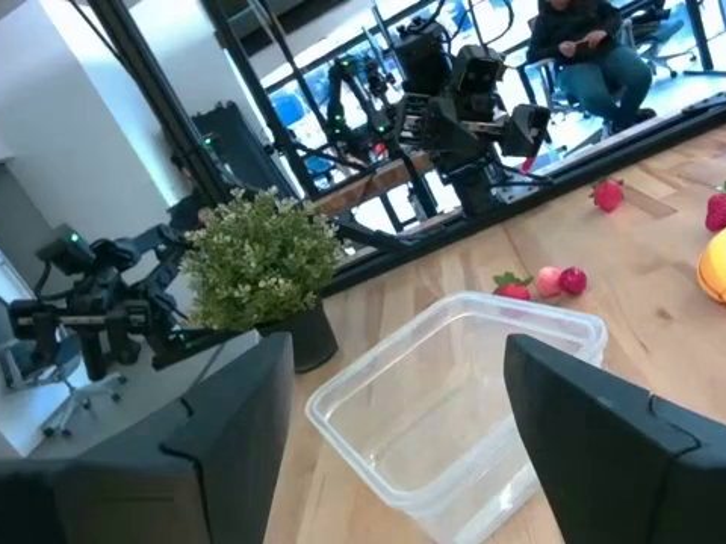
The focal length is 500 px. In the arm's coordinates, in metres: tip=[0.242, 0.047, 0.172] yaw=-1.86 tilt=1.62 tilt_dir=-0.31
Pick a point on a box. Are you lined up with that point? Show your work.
Box: at (451, 399)
Where the gripper would land if lowered vertically: below the picture
Gap right in the picture ≈ -0.025 m
Gap up in the picture ≈ 0.261 m
Picture right, in the arm's axes = (cos(yaw), sin(yaw)) = (cos(-1.86), sin(-1.86)) = (-0.285, -0.958)
Picture up, in the arm's axes = (-sin(yaw), cos(yaw)) = (0.958, -0.285)
Move = gap right × picture right + gap up × picture up = -0.025 × (-0.285, -0.958) + 0.261 × (0.958, -0.285) = (0.257, -0.050) m
Target = tip + move = (0.242, 0.047) + (0.257, -0.050) = (0.499, -0.003) m
Distance to move = √(0.257² + (-0.050)²) = 0.262 m
Lined up (within 0.02 m)? 0.262 ≥ 0.02, so no
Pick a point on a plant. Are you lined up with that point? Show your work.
Plant: at (263, 257)
Where the gripper would land if lowered vertically: below the picture
Gap right in the picture ≈ -0.143 m
Gap up in the picture ≈ 0.385 m
Picture right, in the arm's axes = (cos(yaw), sin(yaw)) = (cos(-1.86), sin(-1.86)) = (-0.285, -0.958)
Picture up, in the arm's axes = (-sin(yaw), cos(yaw)) = (0.958, -0.285)
Move = gap right × picture right + gap up × picture up = -0.143 × (-0.285, -0.958) + 0.385 × (0.958, -0.285) = (0.410, 0.027) m
Target = tip + move = (0.242, 0.047) + (0.410, 0.027) = (0.652, 0.074) m
Distance to move = √(0.410² + 0.027²) = 0.411 m
Lined up (within 0.02 m)? 0.411 ≥ 0.02, so no
